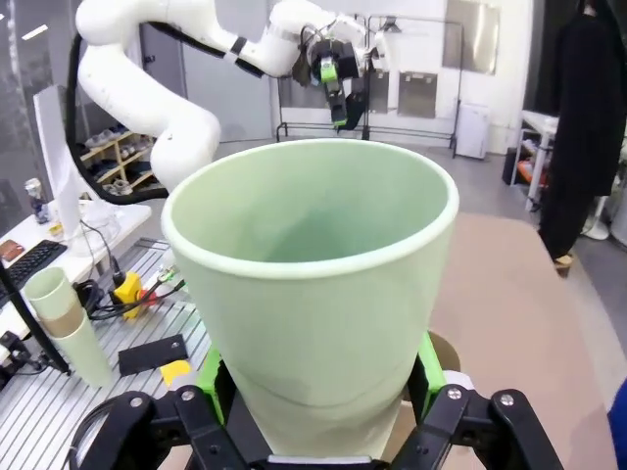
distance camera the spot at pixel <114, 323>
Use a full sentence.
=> The distance between the lens and the spot at pixel <114, 323> is 0.730 m.
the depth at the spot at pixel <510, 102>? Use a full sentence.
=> The spot at pixel <510, 102> has a depth from the camera of 3.360 m.
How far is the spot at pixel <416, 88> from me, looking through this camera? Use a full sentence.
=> In camera coordinates, the spot at pixel <416, 88> has a depth of 3.524 m.
